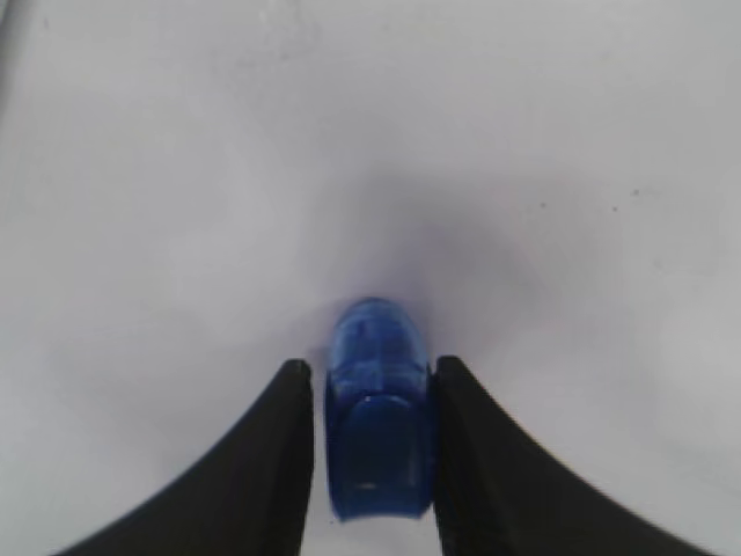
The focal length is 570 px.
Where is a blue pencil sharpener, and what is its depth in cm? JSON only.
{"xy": [373, 430], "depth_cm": 9.8}
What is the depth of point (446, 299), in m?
0.126
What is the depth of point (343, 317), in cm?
12.2
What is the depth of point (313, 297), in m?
0.125
